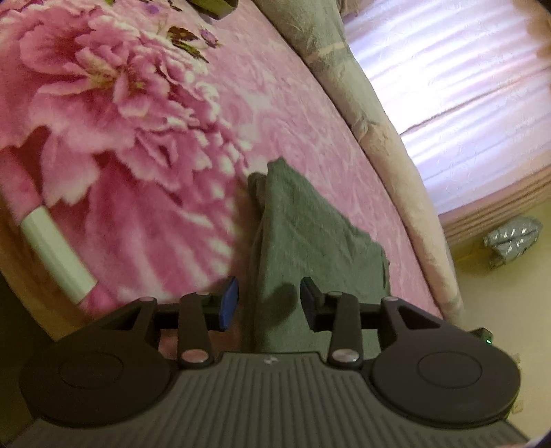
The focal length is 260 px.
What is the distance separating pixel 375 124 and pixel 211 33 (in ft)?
1.845

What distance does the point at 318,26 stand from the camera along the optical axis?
567 millimetres

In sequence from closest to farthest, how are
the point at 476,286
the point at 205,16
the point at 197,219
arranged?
the point at 197,219 < the point at 205,16 < the point at 476,286

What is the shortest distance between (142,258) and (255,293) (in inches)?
2.91

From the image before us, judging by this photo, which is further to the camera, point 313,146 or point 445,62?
point 445,62

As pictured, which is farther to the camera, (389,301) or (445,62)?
(445,62)

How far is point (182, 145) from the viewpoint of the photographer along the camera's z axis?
6.77 inches

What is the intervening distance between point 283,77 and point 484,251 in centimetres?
234.9

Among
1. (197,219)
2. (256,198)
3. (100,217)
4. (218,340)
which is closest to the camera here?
(100,217)

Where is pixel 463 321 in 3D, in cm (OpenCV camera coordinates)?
(102.9, 52.7, 99.2)

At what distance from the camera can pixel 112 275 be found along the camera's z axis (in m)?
0.109

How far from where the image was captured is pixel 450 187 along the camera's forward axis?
162.0 centimetres

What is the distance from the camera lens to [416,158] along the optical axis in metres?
1.631

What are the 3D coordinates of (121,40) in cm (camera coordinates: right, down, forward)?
(-12.6, -15.3, 14.6)

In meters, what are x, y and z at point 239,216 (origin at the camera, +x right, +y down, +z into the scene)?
(-0.023, -0.005, 0.194)

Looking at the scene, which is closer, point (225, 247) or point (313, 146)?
point (225, 247)

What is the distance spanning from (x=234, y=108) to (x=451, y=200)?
2.059m

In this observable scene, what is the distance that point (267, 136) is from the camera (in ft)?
0.909

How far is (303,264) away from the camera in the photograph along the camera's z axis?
0.194m

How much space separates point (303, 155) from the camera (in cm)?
34.0

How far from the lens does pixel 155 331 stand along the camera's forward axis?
3.13 inches

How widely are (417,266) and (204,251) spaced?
88.3 cm
